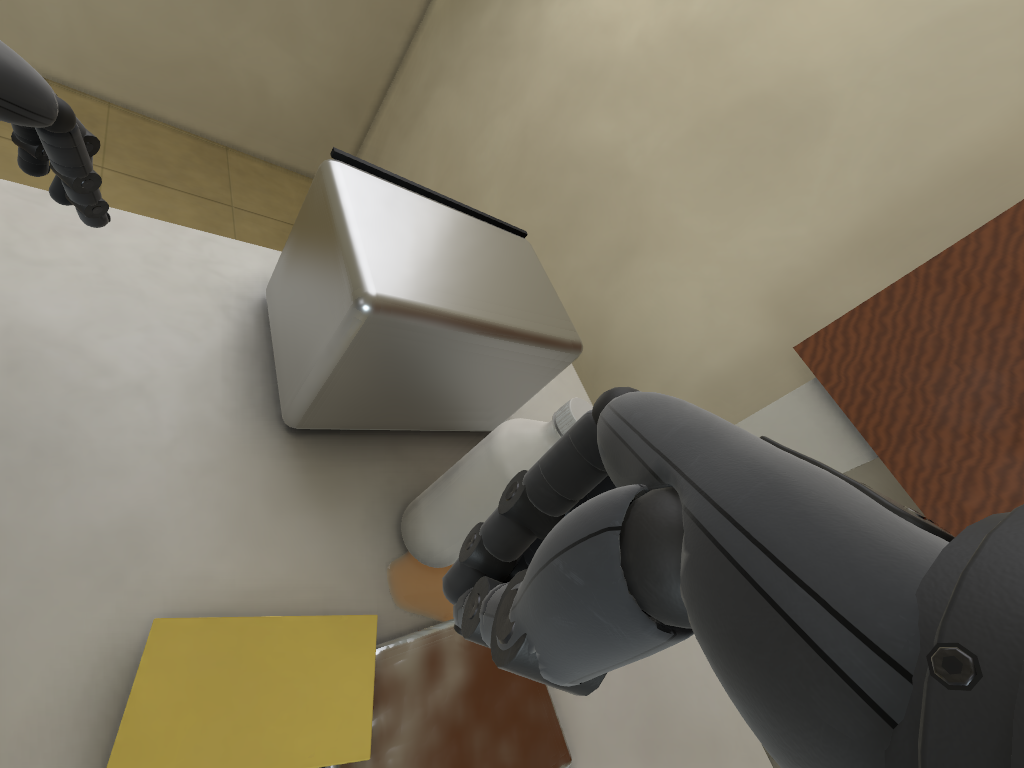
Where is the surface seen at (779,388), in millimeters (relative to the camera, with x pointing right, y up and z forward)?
(465, -8, 801)

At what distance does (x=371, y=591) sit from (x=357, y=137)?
7.472 feet

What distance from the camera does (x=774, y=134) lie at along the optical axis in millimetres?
841

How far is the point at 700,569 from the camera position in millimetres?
69

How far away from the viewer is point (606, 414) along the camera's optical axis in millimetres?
124

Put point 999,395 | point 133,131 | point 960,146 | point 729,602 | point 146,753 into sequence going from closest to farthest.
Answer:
point 729,602
point 146,753
point 999,395
point 960,146
point 133,131

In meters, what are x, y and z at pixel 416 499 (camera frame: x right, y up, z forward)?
(-0.090, -0.109, 0.434)

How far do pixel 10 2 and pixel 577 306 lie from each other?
6.605 feet

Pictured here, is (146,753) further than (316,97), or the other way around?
(316,97)

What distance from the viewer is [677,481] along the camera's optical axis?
3.32 inches

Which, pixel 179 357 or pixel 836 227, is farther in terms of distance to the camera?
pixel 836 227

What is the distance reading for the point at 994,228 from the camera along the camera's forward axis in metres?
0.539

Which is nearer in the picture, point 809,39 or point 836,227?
point 836,227

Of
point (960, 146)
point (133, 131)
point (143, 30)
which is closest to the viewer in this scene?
point (960, 146)

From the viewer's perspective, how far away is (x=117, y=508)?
314 mm

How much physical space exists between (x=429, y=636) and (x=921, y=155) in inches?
36.45

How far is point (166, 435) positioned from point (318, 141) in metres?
2.169

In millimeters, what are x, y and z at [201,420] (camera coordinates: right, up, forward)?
(-257, -30, 381)

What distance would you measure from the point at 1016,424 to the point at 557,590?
0.697 m

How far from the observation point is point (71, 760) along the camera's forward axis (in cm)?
24.2

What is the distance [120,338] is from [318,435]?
17.4 cm

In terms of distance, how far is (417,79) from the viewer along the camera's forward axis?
1.833 meters

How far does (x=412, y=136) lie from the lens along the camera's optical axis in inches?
71.86
